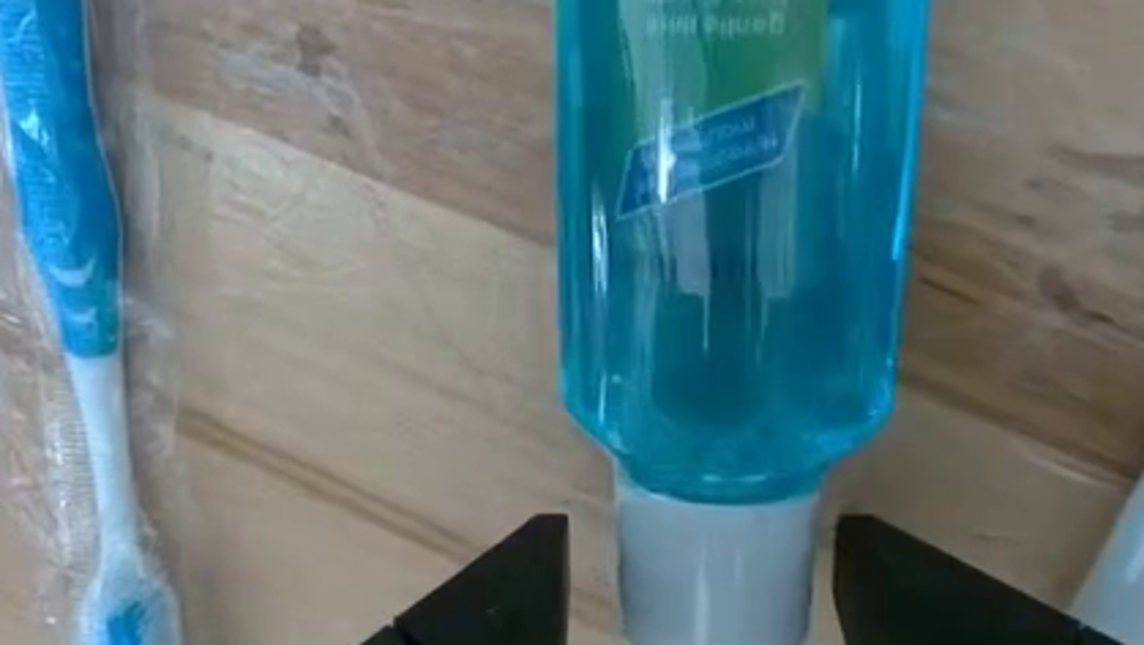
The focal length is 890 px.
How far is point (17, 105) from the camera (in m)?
0.107
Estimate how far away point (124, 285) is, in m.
0.115
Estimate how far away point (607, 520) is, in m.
0.107
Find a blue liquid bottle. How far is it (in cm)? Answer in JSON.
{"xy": [746, 189], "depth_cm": 7.6}
